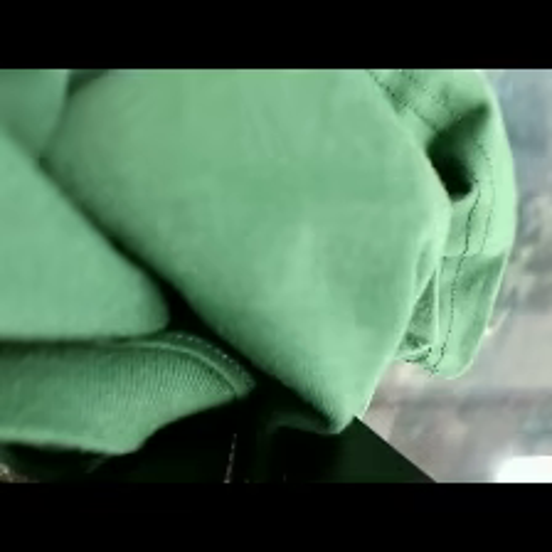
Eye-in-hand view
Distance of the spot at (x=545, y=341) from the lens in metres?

0.254

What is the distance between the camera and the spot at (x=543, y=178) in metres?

0.213

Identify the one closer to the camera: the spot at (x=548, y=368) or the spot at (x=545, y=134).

spot at (x=545, y=134)

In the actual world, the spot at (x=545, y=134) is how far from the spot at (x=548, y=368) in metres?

0.110

